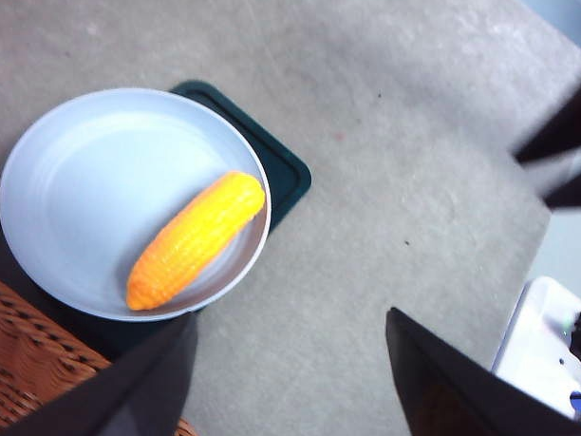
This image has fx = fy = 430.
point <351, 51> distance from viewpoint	0.530 m
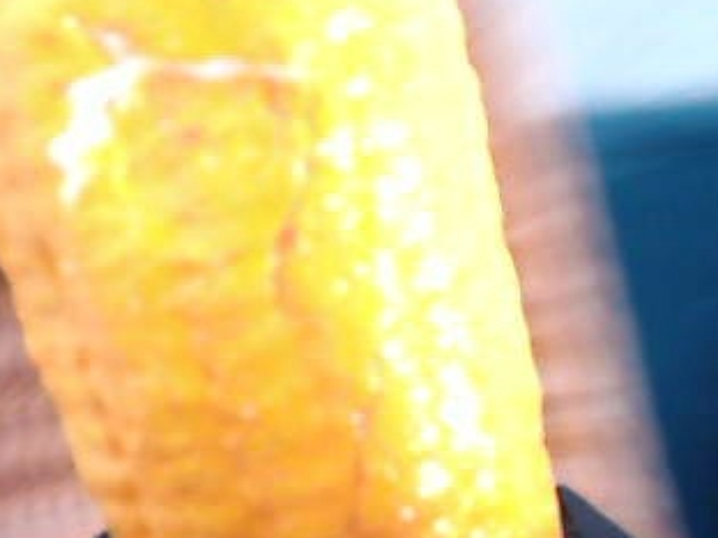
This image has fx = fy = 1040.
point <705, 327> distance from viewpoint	0.315 m
